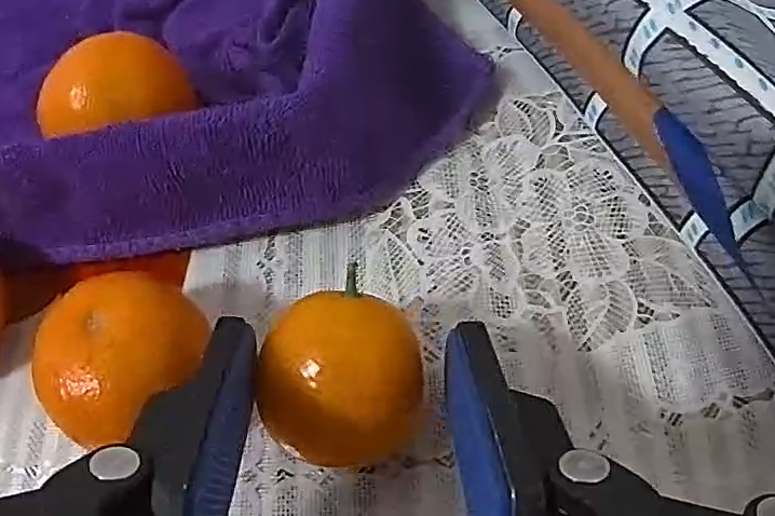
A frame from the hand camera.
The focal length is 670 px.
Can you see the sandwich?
nope
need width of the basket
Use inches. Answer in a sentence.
I don't see the basket anywhere in the frame.
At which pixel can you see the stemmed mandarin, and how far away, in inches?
(339, 378), 4.0 in
